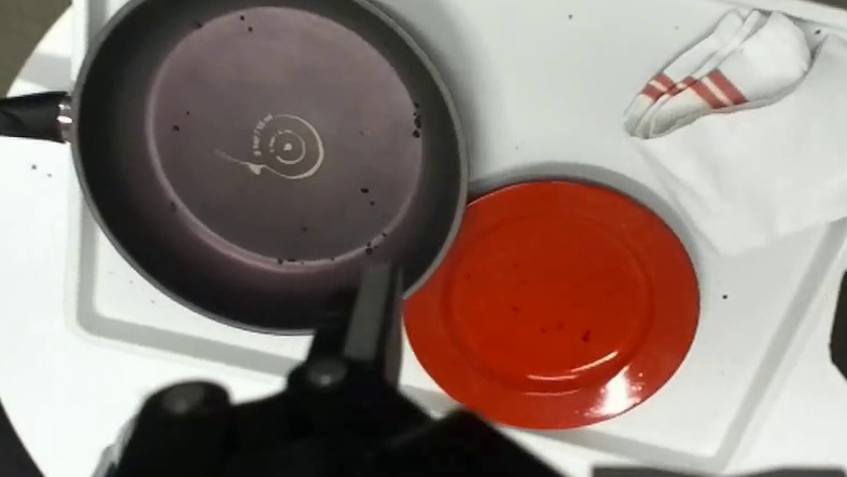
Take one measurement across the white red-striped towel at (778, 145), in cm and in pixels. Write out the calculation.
Real size ≈ 18.2 cm
Edges: (709, 35), (826, 222)
Size in pixels = √((826 − 709)² + (222 − 35)²) = 221 px
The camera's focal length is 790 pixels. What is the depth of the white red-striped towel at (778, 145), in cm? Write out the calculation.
Distance = focal length × real size ÷ size in pixels = 790 × 18.2 ÷ 221 = 65.1 cm
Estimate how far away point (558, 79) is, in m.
0.63
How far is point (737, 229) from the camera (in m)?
0.66
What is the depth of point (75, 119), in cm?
61.4
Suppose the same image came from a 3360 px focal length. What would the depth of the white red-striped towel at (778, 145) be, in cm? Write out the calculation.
Distance = focal length × real size ÷ size in pixels = 3360 × 18.2 ÷ 221 = 276.7 cm
